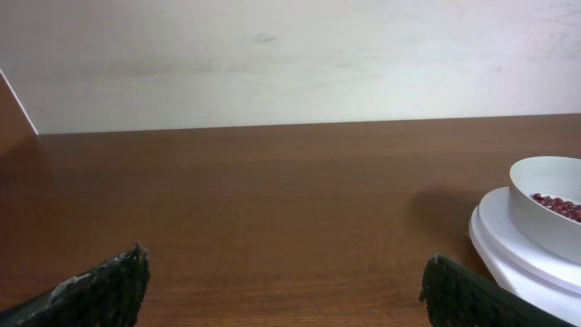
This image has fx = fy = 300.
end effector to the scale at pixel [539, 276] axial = 109 millimetres
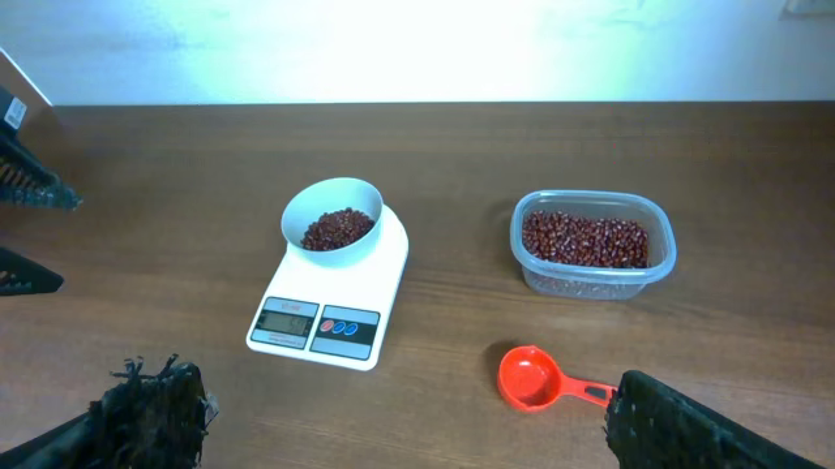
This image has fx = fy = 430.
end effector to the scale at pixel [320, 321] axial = 318 millimetres
